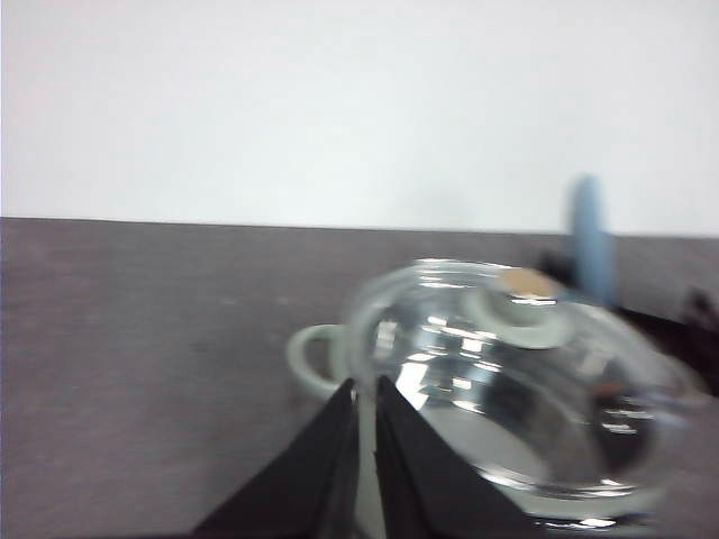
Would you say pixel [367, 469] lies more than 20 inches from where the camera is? No
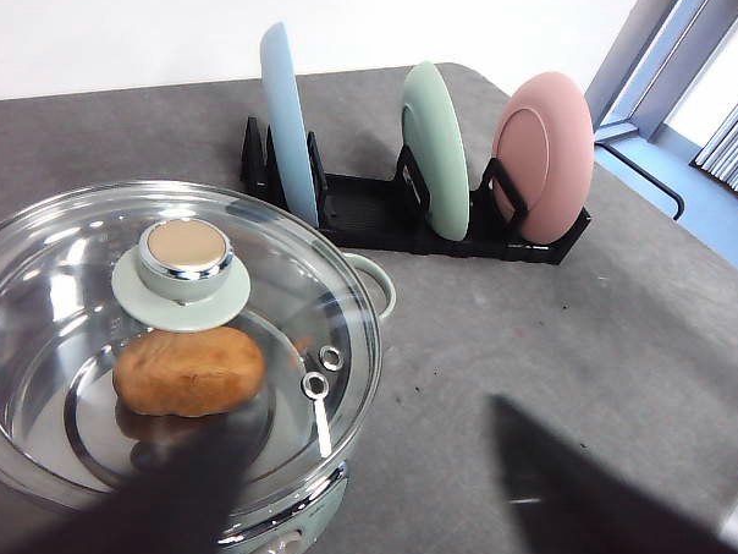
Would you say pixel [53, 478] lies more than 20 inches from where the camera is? No
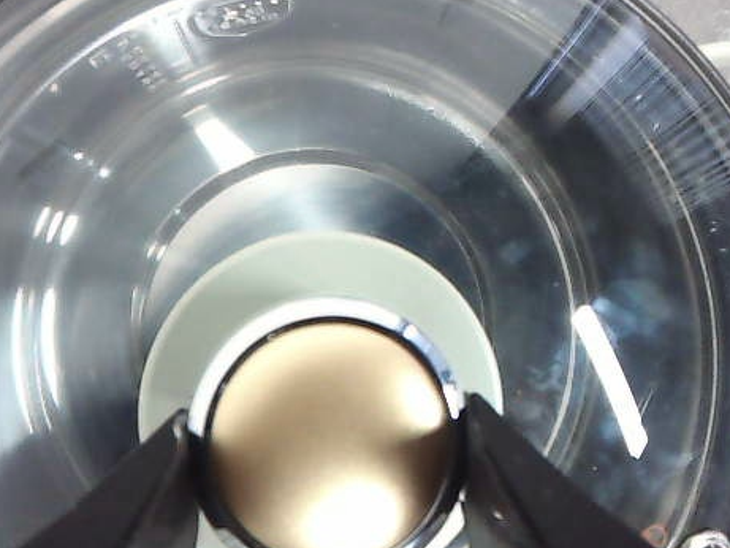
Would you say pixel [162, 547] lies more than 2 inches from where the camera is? Yes
